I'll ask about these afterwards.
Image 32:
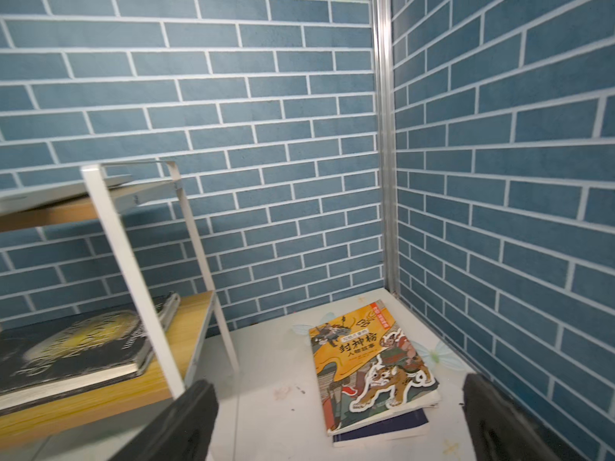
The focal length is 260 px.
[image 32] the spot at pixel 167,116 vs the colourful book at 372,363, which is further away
spot at pixel 167,116
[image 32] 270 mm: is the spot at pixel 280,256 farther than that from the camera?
Yes
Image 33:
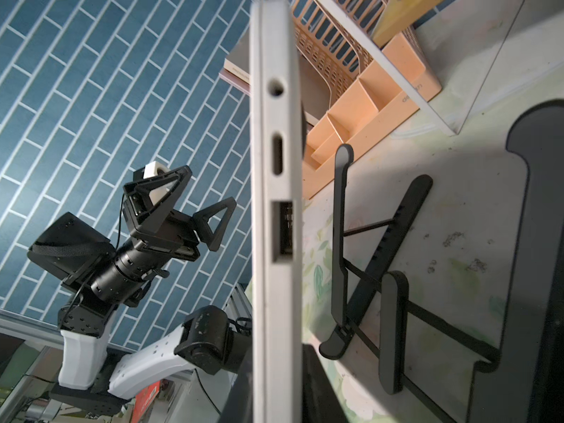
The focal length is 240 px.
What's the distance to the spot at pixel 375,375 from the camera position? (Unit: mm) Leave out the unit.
254
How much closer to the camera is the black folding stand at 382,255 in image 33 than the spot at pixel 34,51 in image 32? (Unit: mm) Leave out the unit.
172
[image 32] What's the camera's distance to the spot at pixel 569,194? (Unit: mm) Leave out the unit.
276
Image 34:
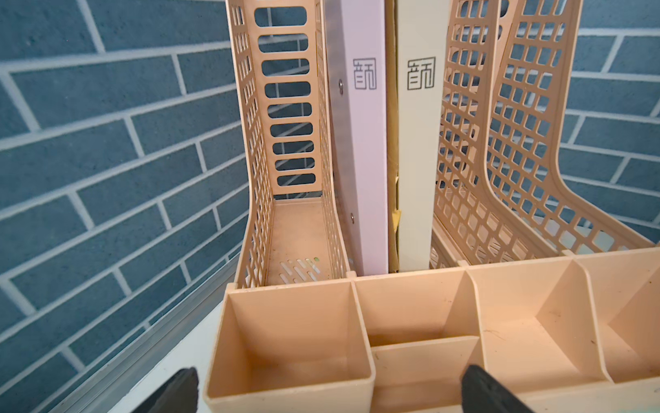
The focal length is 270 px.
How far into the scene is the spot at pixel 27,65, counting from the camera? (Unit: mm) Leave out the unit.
188
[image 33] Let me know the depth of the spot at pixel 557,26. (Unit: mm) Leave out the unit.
287
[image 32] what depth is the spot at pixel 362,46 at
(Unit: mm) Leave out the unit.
570
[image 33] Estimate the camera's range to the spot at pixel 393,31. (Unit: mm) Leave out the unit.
246
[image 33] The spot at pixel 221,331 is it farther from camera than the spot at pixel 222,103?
No
